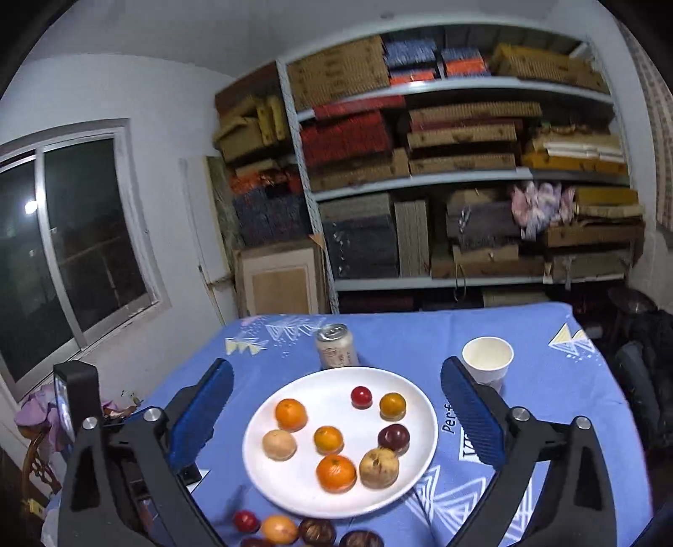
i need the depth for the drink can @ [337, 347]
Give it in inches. approximately 16.3 in
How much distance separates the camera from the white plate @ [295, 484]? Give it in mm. approximately 248 mm
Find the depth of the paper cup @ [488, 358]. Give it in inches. approximately 12.0 in
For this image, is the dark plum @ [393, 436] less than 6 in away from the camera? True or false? false
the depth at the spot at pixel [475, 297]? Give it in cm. approximately 124.7 cm
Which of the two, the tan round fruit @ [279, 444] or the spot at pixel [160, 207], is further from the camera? the spot at pixel [160, 207]
